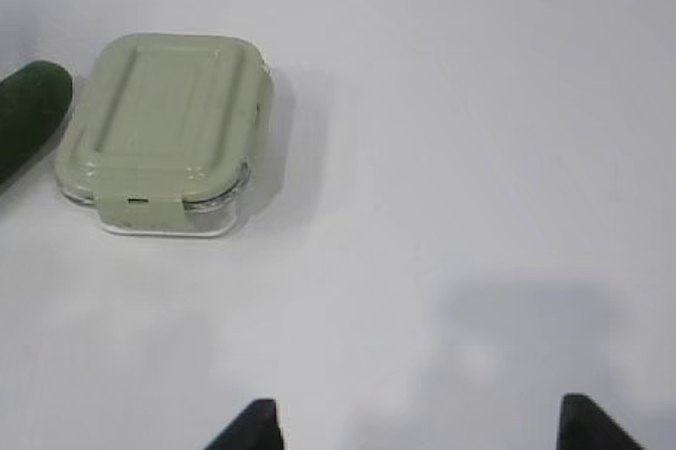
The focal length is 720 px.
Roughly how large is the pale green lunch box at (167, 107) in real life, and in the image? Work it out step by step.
Actual size ≈ 12.5 cm
Edge pixels: (146, 233), (179, 36)
Apparent size = √((179 − 146)² + (233 − 36)²) = 200 px
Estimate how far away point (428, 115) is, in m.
0.506
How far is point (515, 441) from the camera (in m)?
0.372
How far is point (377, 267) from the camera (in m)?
0.430
